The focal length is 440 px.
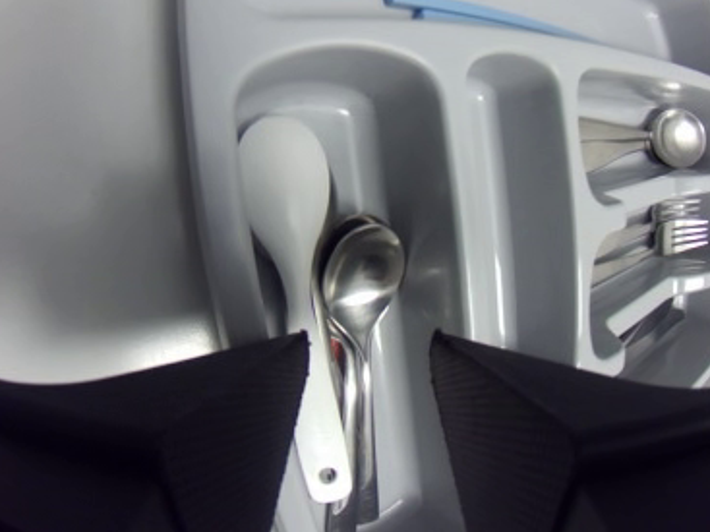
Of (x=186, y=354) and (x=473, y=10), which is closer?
(x=186, y=354)

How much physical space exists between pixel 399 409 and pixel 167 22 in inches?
6.16

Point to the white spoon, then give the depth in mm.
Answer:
[287, 192], 117 mm

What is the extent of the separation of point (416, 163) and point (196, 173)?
6.5 cm

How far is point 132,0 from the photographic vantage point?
10.5cm

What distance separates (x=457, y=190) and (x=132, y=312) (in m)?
0.102

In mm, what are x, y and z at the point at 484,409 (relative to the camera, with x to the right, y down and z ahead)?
(24, 27, 76)

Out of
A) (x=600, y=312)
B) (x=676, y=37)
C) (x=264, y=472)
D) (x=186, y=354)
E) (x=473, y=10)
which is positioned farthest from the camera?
(x=676, y=37)

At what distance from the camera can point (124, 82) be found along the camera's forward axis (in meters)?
0.109

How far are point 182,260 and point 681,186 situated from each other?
10.83 inches

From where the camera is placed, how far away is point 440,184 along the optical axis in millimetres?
123

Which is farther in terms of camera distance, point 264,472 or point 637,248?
point 637,248

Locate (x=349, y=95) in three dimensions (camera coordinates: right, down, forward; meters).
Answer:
(-0.002, -0.053, 0.131)

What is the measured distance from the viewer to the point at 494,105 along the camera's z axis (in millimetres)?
150

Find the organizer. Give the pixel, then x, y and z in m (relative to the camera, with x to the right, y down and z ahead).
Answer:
(215,95), at (-0.033, -0.039, 0.094)

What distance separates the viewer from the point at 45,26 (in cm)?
9.3

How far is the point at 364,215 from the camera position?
0.134 meters

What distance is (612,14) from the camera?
0.707 feet

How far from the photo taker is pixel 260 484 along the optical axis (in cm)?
8.4
